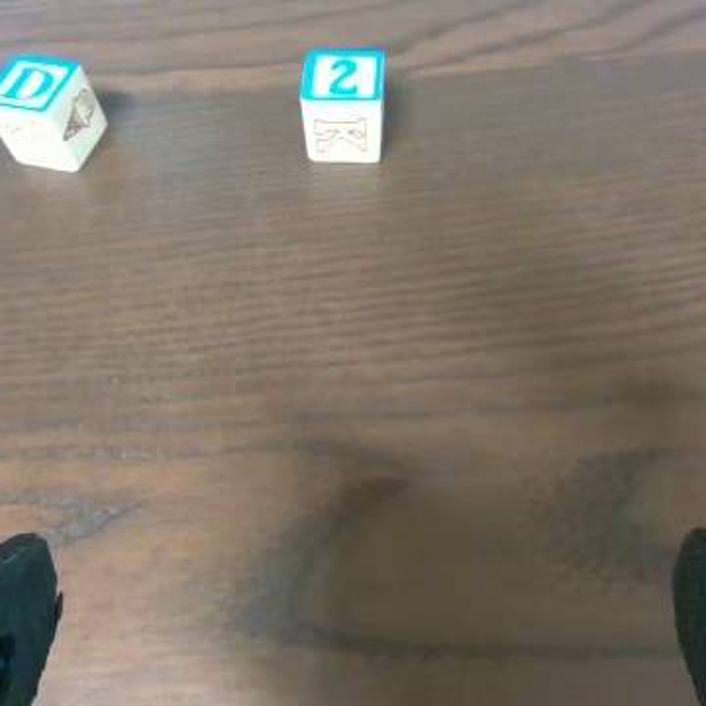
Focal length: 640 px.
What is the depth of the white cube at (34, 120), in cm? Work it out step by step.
Actual size ≈ 4.0 cm
Endpoints: (5, 141), (90, 84)
Size in the image = √((90 − 5)² + (141 − 84)²) = 102 px
Depth = focal length × actual size / size in the image = 640 × 4.0 / 102 = 25.1 cm
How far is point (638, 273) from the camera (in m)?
0.226
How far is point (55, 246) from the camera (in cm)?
24.2
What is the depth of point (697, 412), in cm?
20.0
